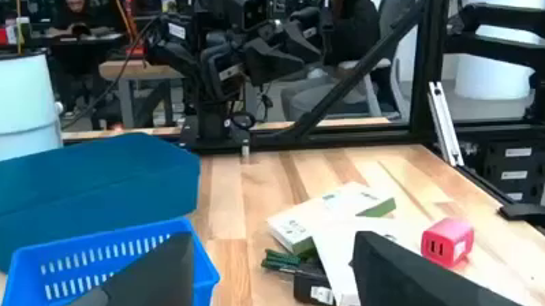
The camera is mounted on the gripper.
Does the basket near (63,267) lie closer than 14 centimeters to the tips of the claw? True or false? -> false
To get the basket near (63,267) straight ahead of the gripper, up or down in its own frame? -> down
